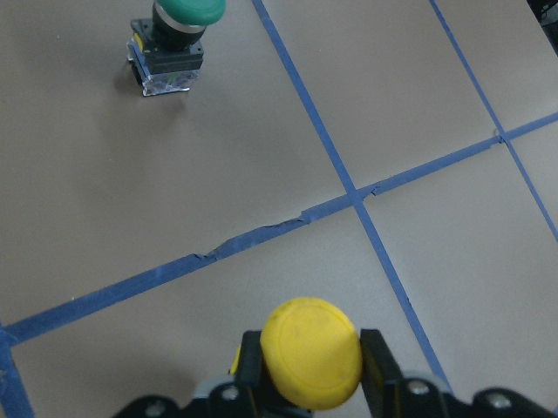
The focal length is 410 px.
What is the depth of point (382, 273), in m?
0.300
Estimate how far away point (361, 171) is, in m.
0.322
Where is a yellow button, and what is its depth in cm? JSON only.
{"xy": [310, 346], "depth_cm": 14.2}
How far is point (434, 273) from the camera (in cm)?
32.5
